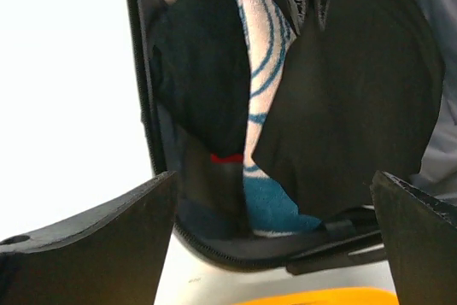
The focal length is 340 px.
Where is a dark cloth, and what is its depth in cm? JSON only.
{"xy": [200, 70], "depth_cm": 25.2}
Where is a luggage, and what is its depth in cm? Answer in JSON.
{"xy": [211, 226], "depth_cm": 23.6}
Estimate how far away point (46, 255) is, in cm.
6.6
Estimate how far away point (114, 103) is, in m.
0.338
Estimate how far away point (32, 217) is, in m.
0.270
